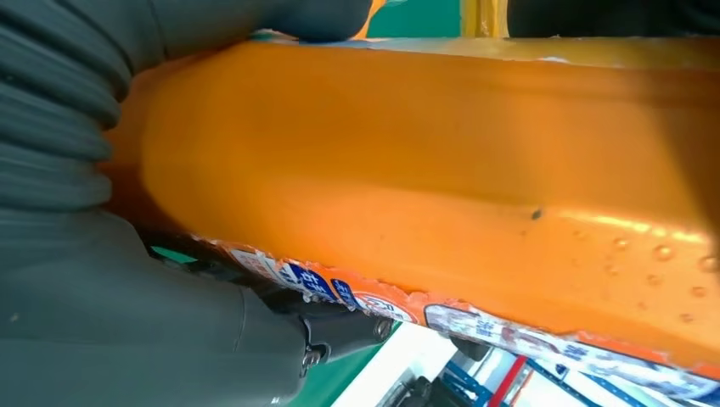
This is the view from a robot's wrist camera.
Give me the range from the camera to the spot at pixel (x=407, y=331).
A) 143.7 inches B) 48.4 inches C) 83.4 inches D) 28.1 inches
D) 28.1 inches
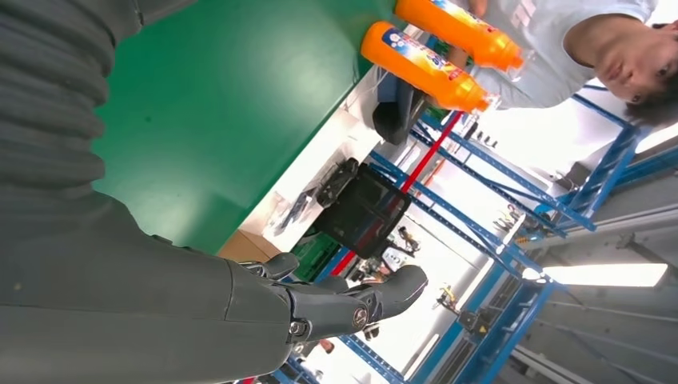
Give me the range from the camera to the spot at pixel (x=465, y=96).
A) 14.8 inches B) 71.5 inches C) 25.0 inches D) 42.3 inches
C) 25.0 inches
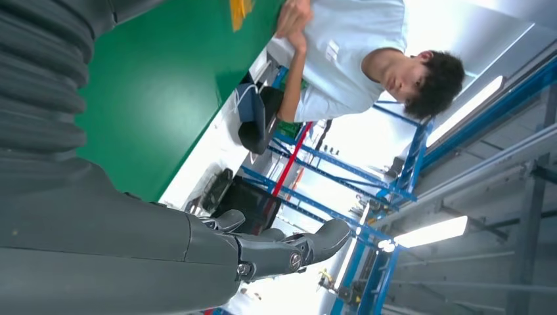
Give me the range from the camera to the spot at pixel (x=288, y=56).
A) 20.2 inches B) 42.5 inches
B) 42.5 inches
